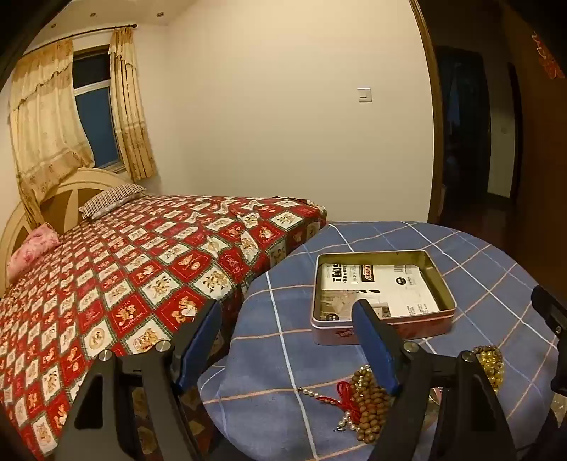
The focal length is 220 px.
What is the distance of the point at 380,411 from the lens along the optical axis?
14.9 centimetres

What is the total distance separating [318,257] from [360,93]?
4.243 feet

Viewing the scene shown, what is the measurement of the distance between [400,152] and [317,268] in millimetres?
1237

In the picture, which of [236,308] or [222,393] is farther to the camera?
[236,308]

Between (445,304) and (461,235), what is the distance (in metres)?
0.28

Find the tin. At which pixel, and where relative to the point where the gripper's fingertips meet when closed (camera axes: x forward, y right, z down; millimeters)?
(425, 328), offset (95, 182, 74)

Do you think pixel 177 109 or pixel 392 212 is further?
pixel 177 109

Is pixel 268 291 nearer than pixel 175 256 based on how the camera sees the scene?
Yes

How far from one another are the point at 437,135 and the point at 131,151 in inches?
98.88

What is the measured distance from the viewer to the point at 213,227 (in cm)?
62.0

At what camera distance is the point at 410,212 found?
1327mm

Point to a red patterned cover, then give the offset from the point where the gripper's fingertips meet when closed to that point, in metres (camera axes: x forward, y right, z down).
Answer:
[142,266], offset (0.354, -0.380, 0.023)

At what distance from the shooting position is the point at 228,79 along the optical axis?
4.738 ft

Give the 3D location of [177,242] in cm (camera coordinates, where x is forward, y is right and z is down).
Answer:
(58.8, -32.2, -0.6)

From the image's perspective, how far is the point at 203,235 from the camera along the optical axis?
57.8 centimetres

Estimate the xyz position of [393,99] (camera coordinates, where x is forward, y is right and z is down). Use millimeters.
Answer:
(1006, 661, -893)

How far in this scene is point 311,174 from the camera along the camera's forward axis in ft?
5.19

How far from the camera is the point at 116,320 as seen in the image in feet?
1.03

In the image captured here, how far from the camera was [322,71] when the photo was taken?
3.640 ft
